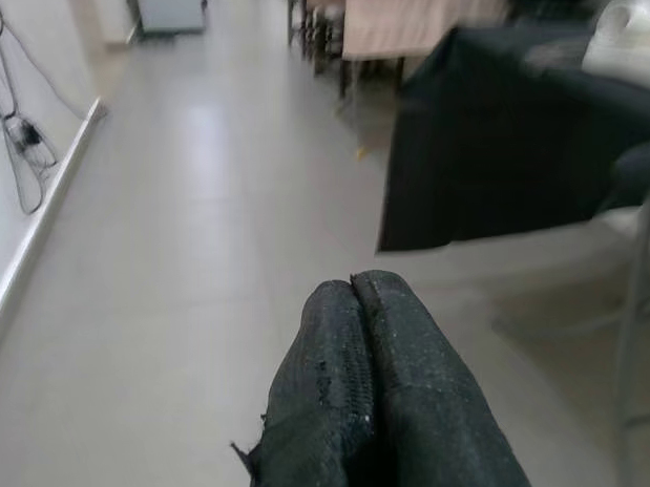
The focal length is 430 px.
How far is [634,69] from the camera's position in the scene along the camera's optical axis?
529 millimetres

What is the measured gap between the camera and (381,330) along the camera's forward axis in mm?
70

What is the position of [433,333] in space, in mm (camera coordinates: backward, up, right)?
(-71, -15, 18)

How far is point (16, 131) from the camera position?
3.907ft

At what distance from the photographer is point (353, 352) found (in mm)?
68

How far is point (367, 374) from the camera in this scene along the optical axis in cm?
6.5

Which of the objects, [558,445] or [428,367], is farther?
[558,445]

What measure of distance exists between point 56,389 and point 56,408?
0.150 ft

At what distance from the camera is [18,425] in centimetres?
84.2

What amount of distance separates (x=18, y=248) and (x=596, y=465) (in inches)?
57.00

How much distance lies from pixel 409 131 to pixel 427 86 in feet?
0.303

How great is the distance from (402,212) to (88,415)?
78.5cm

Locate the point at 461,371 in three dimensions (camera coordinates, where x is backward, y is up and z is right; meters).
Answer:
(-0.065, -0.020, 0.021)

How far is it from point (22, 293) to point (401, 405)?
1.320 metres

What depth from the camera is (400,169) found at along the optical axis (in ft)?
3.005

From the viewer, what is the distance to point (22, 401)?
0.879 meters

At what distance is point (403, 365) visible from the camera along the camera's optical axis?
64 millimetres

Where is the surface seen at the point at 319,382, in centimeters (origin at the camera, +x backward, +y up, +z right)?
(-6.4, -2.1, -0.1)

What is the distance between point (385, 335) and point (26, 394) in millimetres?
1080
